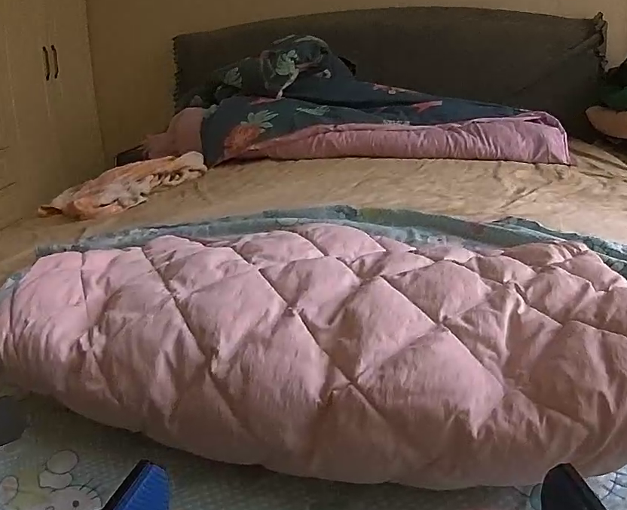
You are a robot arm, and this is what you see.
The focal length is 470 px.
- Calculate the distance from the surface at (498,233) to the surface at (285,47).
A) 2.783 meters B) 0.629 meters C) 1.323 meters
- C) 1.323 meters
- Is the surface at (618,241) less than 1 meter out from the lens?
A) No B) Yes
- B) Yes
- How far is the surface at (558,331) from where the picture was taken?
A) 0.472 meters B) 1.454 meters C) 0.829 meters D) 0.269 meters
- D) 0.269 meters
- What is the distance between the camera and the surface at (498,233)?
A) 1.476 meters B) 0.674 meters
- B) 0.674 meters
- Can you tell how far the surface at (520,187) is from the camera?
A) 3.835 meters B) 7.442 meters C) 1.976 meters D) 1.018 meters
- D) 1.018 meters
- Checking: how far is the surface at (293,308) from my camera right now?
A) 0.492 meters B) 1.204 meters C) 0.315 meters D) 0.770 meters
- C) 0.315 meters
- At what distance from the camera does the surface at (267,22) appear?
A) 1.082 meters B) 2.234 meters C) 4.613 meters
- B) 2.234 meters
